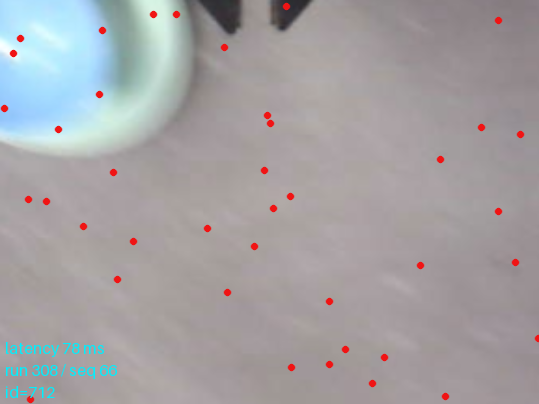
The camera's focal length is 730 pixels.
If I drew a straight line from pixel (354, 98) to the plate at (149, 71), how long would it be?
12.5 cm
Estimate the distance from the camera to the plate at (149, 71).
44.1 cm
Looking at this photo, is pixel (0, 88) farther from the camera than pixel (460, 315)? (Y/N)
N
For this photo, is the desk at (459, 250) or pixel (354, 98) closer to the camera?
pixel (354, 98)
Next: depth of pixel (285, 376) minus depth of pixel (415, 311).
10.1 cm
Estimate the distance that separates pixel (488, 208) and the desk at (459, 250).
4.6 cm
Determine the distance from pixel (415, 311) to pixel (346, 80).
23.2 cm
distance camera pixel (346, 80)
42.4 cm
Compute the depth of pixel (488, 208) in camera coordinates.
48.5 cm
